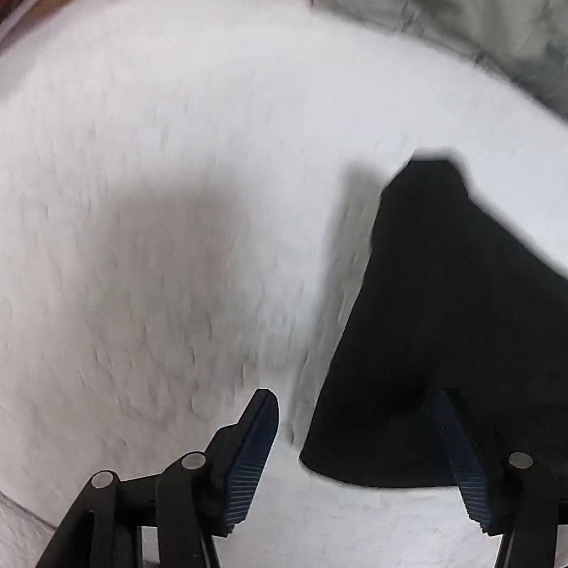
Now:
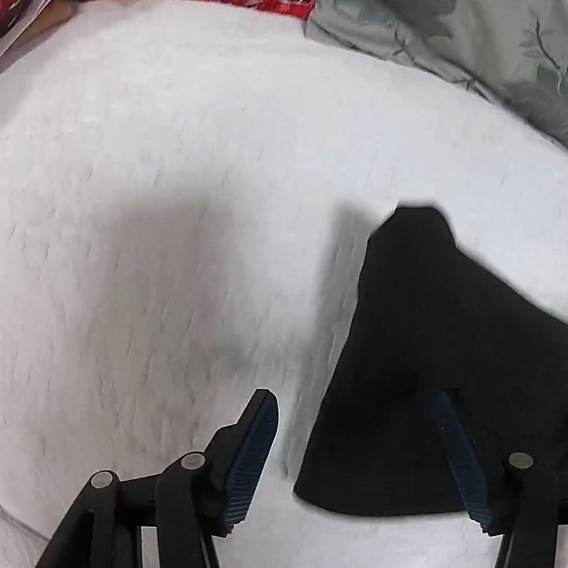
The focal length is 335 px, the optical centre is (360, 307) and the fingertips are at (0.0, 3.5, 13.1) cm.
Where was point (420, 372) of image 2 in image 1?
[430, 338]
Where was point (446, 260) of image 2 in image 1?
[459, 216]
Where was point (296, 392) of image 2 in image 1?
[303, 351]
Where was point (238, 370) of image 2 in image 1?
[242, 328]
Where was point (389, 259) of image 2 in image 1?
[401, 215]
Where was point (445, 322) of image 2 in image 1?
[459, 280]
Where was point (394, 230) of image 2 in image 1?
[407, 184]
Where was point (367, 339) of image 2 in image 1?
[377, 301]
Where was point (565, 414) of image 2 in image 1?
out of view
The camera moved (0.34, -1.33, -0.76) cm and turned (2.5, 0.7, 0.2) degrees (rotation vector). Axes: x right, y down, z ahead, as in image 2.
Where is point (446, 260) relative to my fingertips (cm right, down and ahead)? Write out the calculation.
In image 1: (459, 216)
Lens distortion: too large to triangulate
Depth by eye ≈ 18.8 cm
Right of the camera ≈ 5.0 cm
Down from the camera ≈ -2.7 cm
Offset = (right, down, depth) − fingertips = (5.0, -2.7, 18.8) − (0.0, 3.5, 13.1) = (5.0, -6.2, 5.7) cm
Would closing now pinch that exact spot? no
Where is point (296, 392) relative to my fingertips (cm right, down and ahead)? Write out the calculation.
In image 1: (303, 351)
Lens distortion: too large to triangulate
Depth by eye ≈ 16.0 cm
Right of the camera ≈ -3.2 cm
Down from the camera ≈ 4.2 cm
Offset = (right, down, depth) − fingertips = (-3.2, 4.2, 16.0) − (0.0, 3.5, 13.1) = (-3.2, 0.7, 2.9) cm
Would closing now pinch that exact spot? no
